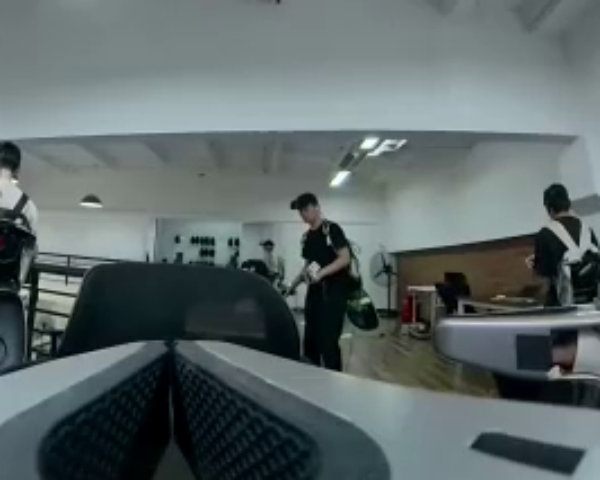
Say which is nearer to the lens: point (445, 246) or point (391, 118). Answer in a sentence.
Pretty sure it's point (391, 118).

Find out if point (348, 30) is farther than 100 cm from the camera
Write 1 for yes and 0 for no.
1

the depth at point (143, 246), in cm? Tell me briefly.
Approximately 497 cm.

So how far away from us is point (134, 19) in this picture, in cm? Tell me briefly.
253 cm from the camera.

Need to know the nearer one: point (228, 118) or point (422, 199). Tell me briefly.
Point (228, 118), I think.

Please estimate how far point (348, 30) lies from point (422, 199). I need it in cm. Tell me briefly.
About 373 cm.

